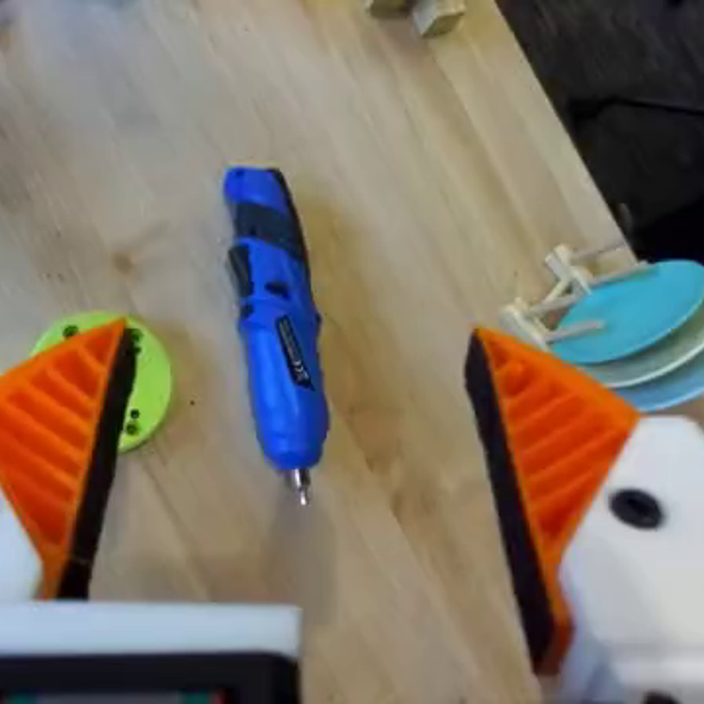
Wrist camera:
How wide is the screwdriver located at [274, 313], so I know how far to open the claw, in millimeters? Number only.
51
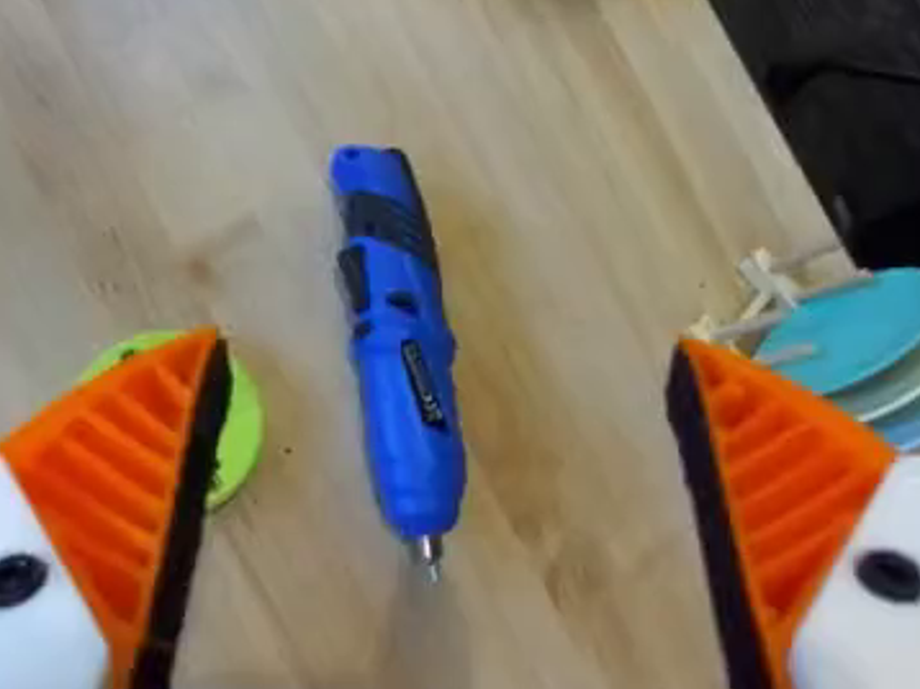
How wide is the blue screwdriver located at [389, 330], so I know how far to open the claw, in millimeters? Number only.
54
